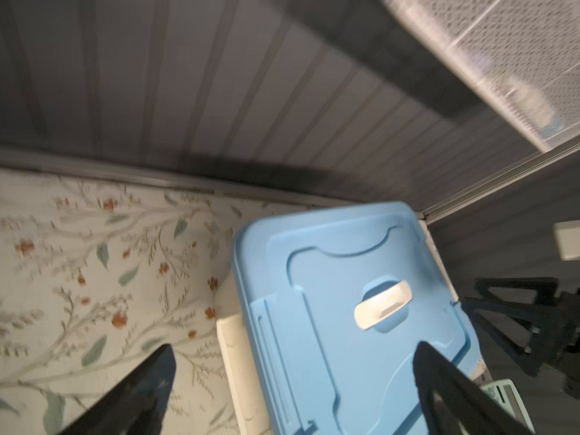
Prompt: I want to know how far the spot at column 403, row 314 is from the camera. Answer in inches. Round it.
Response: 12 inches

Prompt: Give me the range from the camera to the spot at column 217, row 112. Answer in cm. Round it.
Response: 35 centimeters

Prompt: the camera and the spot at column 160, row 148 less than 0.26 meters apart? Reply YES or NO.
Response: NO

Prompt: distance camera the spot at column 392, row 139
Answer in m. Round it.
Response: 0.47 meters

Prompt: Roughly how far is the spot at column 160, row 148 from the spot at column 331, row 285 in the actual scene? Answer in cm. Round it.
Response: 32 centimeters

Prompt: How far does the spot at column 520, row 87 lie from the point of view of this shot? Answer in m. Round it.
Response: 0.30 meters

